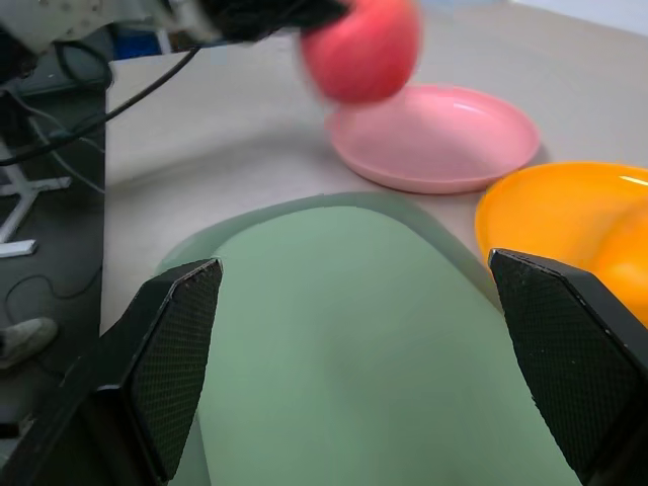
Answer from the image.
**Which of these is closer to the viewer: the point at (x=289, y=361) or the apple at (x=362, y=50)? Reply in plain English.**
It's the point at (x=289, y=361).

**Which of these is closer to the viewer: the point at (x=636, y=320) or the point at (x=405, y=211)? Reply in plain English.**
It's the point at (x=636, y=320).

**Which of these is closer to the viewer: the point at (x=275, y=441) or the point at (x=311, y=72)? Reply in plain English.**
It's the point at (x=275, y=441).

